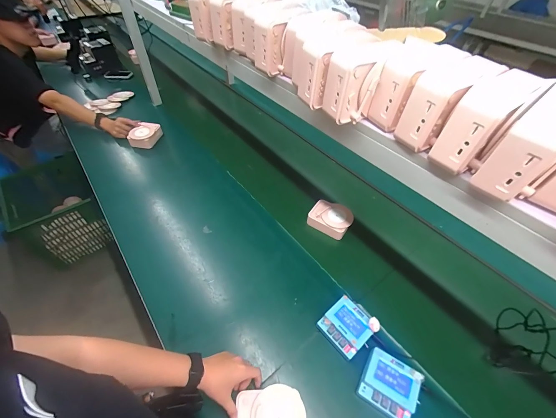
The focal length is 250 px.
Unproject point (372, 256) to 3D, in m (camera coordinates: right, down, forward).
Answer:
(0.286, 0.143, 0.771)

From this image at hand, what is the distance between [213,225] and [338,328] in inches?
20.80

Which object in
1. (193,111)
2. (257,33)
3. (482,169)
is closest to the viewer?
(482,169)

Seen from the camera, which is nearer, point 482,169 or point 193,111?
point 482,169

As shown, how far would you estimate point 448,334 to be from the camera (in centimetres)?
65.4

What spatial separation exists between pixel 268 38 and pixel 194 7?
0.259 meters

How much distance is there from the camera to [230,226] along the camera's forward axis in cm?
88.8

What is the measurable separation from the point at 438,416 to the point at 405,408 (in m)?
0.091

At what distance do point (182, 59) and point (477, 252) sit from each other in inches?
74.54

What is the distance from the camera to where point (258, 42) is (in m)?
0.491

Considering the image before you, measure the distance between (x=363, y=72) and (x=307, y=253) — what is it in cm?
53.3

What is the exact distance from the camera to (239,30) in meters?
0.549

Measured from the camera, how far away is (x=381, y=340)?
58.0cm

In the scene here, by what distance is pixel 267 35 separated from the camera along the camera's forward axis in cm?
46.2

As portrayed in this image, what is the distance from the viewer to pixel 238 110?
1614 mm

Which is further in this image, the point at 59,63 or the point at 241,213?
the point at 59,63

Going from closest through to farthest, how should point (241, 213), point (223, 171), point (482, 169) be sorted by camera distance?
point (482, 169), point (241, 213), point (223, 171)

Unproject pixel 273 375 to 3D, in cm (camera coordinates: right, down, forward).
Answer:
(-1.0, 36.9, 56.4)

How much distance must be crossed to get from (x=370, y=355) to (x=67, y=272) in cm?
179.7

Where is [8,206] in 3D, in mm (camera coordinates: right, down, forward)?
(-1471, -15, 1391)

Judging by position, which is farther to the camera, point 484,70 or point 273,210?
point 273,210

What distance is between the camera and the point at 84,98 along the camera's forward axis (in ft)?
4.658

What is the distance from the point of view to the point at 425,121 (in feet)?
1.071
